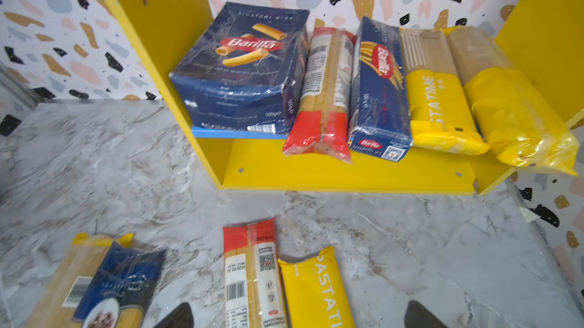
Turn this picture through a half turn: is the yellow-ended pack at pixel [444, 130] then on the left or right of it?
left
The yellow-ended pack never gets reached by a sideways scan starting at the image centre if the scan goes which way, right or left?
left
